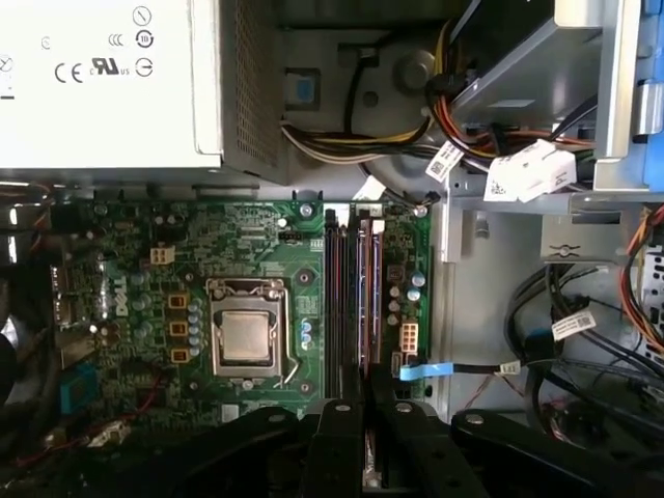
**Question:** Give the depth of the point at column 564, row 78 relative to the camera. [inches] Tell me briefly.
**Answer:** Maybe 6.1 in.

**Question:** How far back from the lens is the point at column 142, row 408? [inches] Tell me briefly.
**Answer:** Maybe 11.0 in.

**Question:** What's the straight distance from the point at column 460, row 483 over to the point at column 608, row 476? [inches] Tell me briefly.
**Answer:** roughly 1.2 in

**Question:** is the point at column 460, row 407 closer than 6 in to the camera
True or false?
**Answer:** False.

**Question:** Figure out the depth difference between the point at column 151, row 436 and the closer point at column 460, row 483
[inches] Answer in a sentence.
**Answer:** Depth difference is 7.9 in.

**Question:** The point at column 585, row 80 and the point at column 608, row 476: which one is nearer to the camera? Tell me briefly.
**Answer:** The point at column 608, row 476.

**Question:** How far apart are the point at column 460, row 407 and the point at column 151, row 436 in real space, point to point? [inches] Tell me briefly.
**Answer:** Just about 8.5 in.

